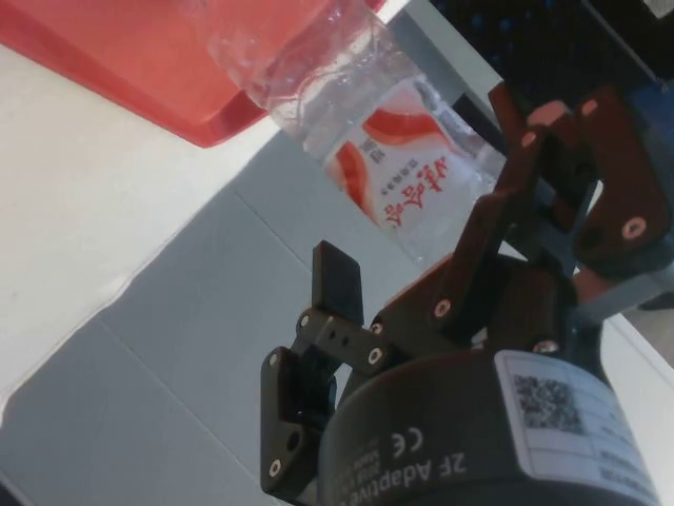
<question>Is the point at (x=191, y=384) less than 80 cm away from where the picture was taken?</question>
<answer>no</answer>
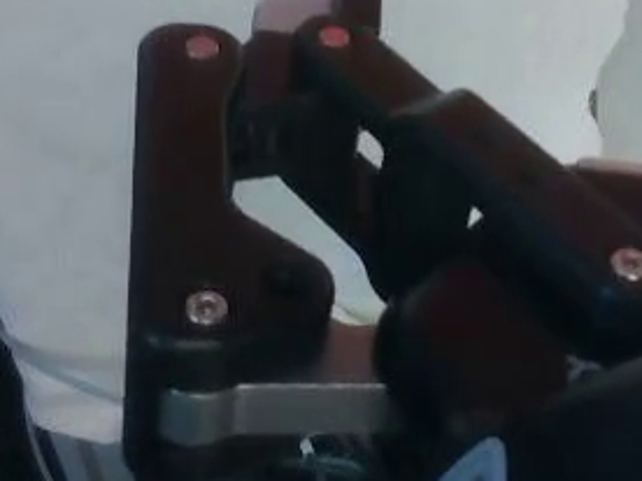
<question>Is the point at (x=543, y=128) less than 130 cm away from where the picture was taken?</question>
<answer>yes</answer>
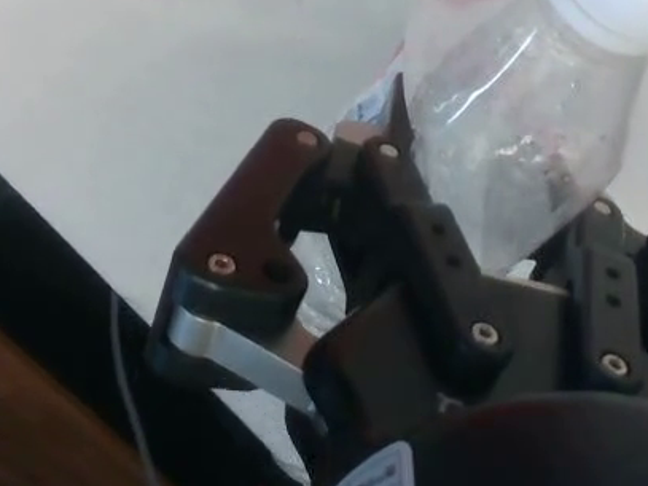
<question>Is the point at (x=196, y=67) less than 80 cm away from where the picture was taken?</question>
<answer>yes</answer>
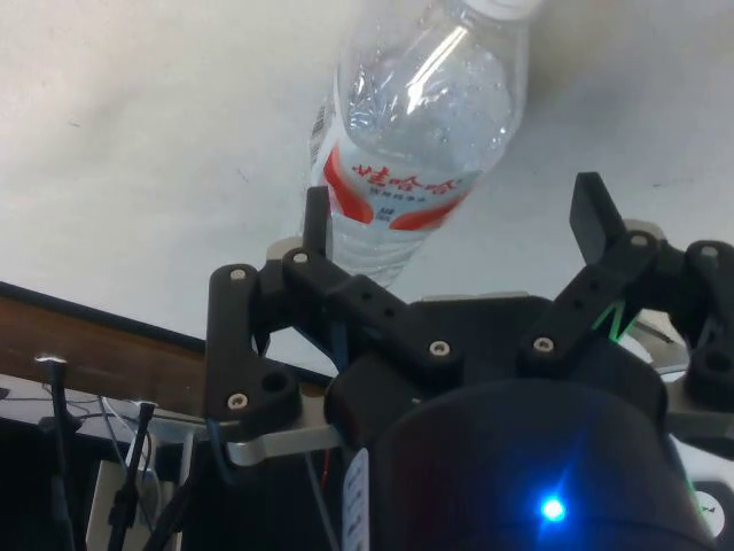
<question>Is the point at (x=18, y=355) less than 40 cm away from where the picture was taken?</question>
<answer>no</answer>
